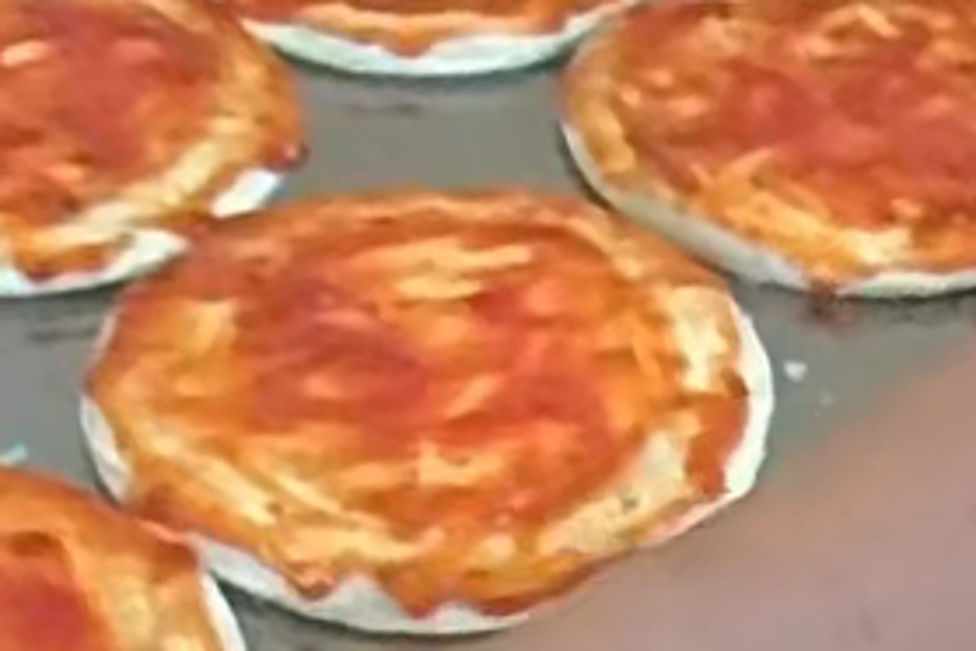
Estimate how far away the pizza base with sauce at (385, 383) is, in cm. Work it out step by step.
Endpoints: (82, 400), (774, 400)
Physical size: about 21.3 cm
Size in the image = 774 - 82 = 692 px
Focal length: about 2200 px
Depth = focal length * physical size / size in the image = 2200 * 21.3 / 692 = 67.7 cm
